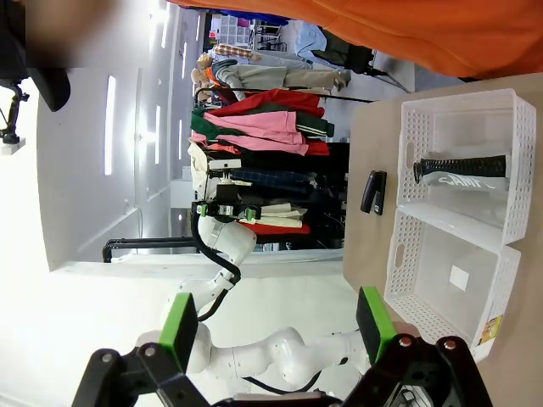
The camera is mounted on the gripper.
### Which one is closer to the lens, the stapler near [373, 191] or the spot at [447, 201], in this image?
the spot at [447, 201]

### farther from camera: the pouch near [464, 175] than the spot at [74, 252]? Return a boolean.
false

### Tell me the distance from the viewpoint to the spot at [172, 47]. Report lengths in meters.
roughly 4.861 m

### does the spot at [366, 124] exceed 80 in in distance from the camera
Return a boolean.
false

